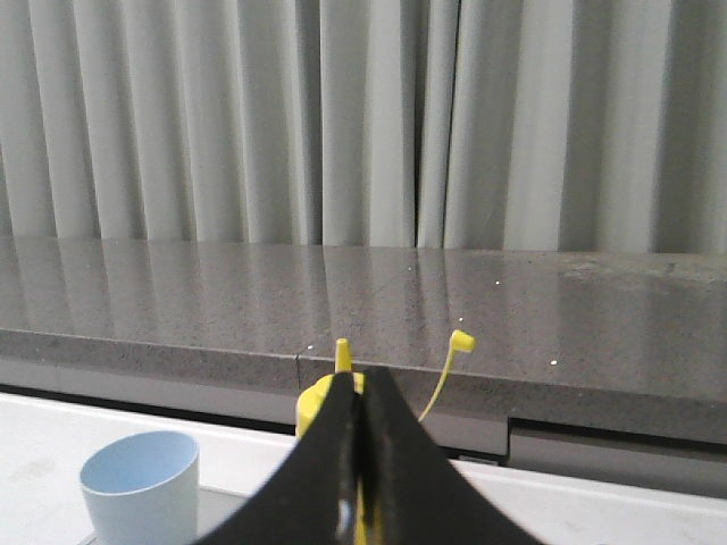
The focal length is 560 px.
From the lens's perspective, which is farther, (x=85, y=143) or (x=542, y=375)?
(x=85, y=143)

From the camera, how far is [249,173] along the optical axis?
130.1cm

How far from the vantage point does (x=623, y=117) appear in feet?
3.487

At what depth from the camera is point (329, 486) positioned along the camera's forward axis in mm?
73

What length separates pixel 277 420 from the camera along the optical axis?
0.651m

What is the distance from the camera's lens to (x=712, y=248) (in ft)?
3.401

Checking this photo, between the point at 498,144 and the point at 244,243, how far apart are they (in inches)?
24.43

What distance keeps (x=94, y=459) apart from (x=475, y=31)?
38.21 inches

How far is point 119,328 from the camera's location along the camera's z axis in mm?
733

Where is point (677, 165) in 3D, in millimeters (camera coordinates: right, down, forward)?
(583, -173, 1036)

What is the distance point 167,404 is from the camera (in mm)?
702

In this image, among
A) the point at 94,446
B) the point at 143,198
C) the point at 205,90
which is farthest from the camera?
the point at 143,198

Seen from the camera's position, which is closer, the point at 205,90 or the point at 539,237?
the point at 539,237

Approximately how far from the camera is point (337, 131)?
1.214 meters

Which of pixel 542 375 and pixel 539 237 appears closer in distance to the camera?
pixel 542 375

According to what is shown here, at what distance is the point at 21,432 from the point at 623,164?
3.493 ft

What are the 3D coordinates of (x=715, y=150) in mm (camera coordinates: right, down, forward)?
(636, -195, 1010)

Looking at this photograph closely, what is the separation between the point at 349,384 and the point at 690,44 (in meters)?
1.141

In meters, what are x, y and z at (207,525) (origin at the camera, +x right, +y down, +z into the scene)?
(-0.119, 0.207, 0.440)

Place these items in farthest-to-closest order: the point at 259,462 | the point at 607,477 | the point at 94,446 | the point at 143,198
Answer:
the point at 143,198 → the point at 94,446 → the point at 259,462 → the point at 607,477

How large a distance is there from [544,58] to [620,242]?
383 mm

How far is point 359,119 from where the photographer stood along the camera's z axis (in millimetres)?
1224

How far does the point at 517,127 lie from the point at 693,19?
34.2 centimetres
